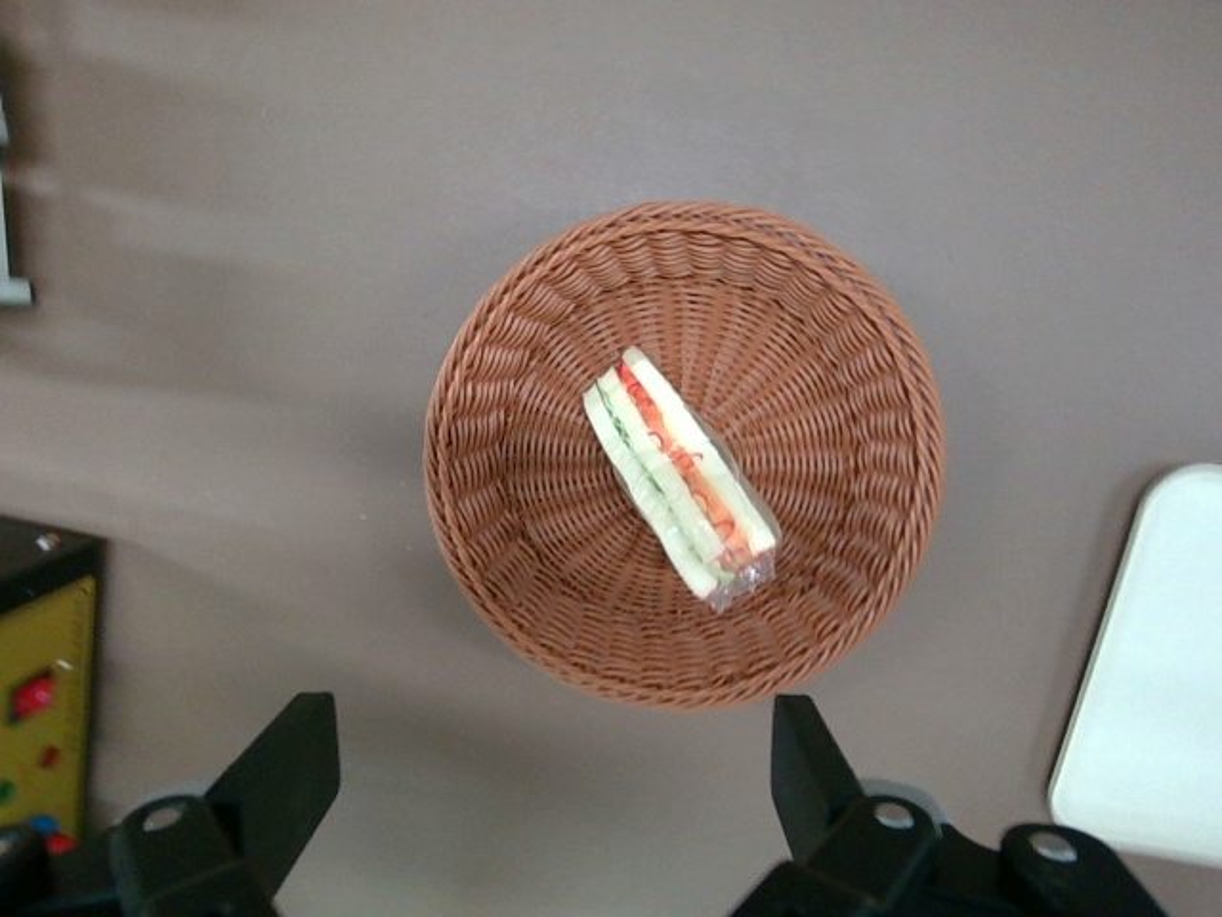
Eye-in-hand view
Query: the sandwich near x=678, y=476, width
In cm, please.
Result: roughly 5 cm
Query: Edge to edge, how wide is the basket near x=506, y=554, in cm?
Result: roughly 29 cm
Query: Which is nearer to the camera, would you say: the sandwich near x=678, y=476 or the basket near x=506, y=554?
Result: the sandwich
